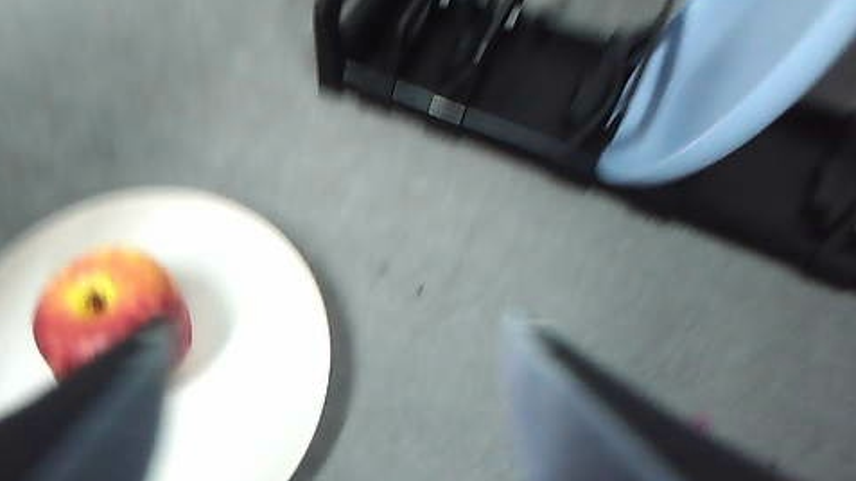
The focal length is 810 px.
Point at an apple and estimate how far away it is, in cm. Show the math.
Location: (110, 309)
Endpoints: (32, 321), (181, 296)
Apparent size = sqrt((181 - 32)^2 + (321 - 296)^2) = 151 px
Real size ≈ 7.0 cm
Depth = focal length * real size / apparent size = 810 * 7.0 / 151 = 37.5 cm
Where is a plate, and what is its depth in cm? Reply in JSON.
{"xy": [261, 379], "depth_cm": 42.8}
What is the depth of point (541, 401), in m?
0.11
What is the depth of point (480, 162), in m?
0.51
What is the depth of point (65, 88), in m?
0.54
